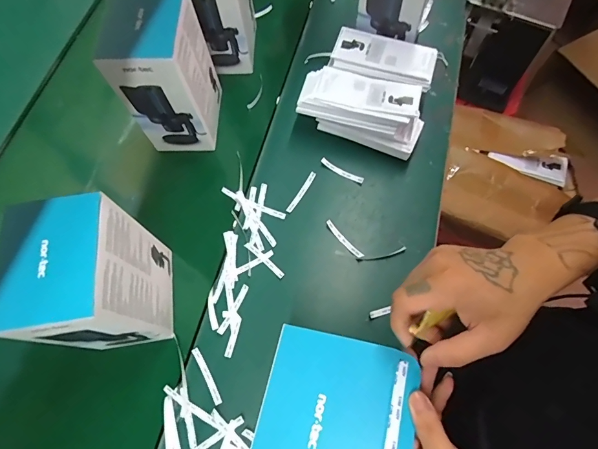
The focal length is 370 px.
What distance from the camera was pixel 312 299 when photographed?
2.014ft

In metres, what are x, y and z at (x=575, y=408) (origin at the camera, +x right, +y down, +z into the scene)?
(0.203, 0.135, 0.267)

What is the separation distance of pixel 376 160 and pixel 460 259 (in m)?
0.445

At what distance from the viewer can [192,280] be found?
2.267 ft

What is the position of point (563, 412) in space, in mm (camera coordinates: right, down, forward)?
(198, 140, 272)

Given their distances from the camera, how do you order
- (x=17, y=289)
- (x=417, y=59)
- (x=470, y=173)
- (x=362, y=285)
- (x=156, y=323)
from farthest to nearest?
1. (x=470, y=173)
2. (x=417, y=59)
3. (x=362, y=285)
4. (x=156, y=323)
5. (x=17, y=289)

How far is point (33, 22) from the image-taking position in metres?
0.926

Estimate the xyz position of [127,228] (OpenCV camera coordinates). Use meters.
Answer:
(-0.226, 0.005, 0.496)

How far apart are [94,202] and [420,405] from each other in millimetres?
404

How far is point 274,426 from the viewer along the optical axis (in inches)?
13.04

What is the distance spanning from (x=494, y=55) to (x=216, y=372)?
1.002m

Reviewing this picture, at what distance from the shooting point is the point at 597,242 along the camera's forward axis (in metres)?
0.287

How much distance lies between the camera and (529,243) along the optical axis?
30.0 cm

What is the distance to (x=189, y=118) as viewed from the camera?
0.643 metres

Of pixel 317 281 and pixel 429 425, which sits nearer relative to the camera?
pixel 429 425

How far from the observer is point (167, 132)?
0.681 metres

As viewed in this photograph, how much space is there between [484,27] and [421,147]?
1.630 feet

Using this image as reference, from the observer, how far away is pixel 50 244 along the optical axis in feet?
1.380

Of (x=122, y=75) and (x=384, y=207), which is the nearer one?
(x=122, y=75)

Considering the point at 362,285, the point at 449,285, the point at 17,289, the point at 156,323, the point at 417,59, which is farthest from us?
the point at 417,59

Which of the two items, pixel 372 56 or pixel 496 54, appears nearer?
pixel 372 56

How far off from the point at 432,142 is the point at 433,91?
131 millimetres

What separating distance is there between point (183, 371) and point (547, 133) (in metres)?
0.987
